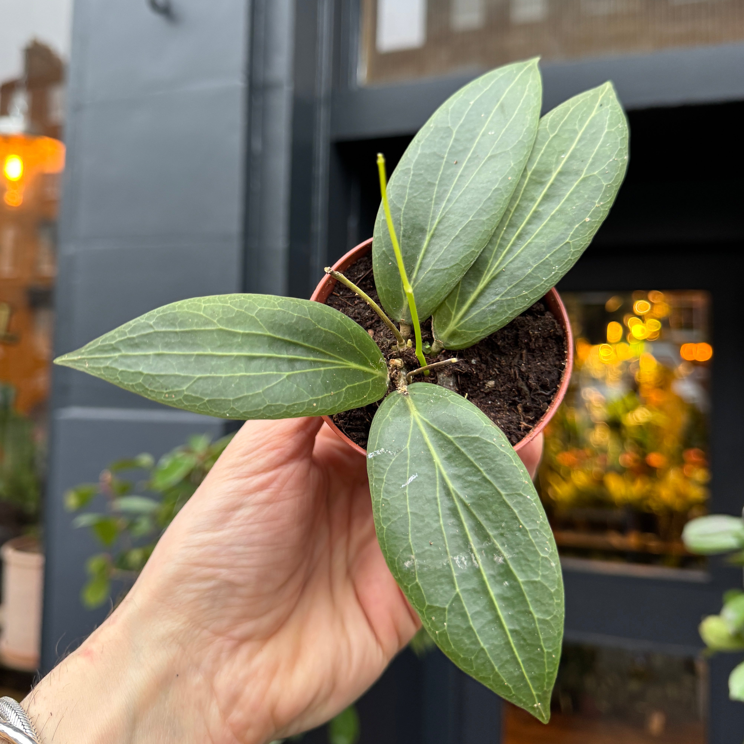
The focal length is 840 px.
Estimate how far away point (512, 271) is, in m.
0.268
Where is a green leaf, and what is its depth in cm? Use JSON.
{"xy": [468, 540], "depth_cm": 23.8}
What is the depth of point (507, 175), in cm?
26.2
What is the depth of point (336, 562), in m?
0.387
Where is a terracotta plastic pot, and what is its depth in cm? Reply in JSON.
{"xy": [547, 298], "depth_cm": 29.7}
